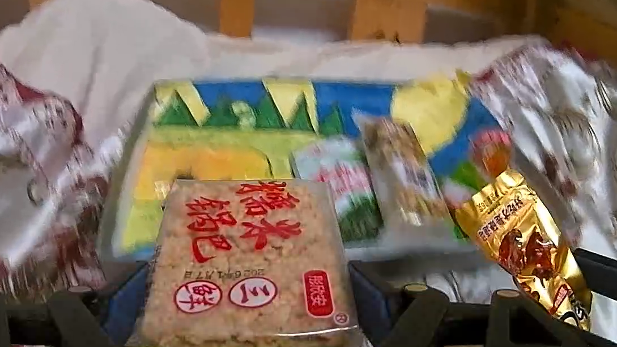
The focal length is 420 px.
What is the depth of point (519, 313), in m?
0.08
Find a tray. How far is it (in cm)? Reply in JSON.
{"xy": [126, 193], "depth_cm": 32.4}
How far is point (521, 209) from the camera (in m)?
0.17
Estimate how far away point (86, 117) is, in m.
0.41
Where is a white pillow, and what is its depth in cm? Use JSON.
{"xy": [109, 52], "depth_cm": 44.0}
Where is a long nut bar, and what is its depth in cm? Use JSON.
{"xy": [401, 171], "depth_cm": 28.3}
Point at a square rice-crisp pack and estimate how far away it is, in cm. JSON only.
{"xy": [254, 273], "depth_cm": 14.1}
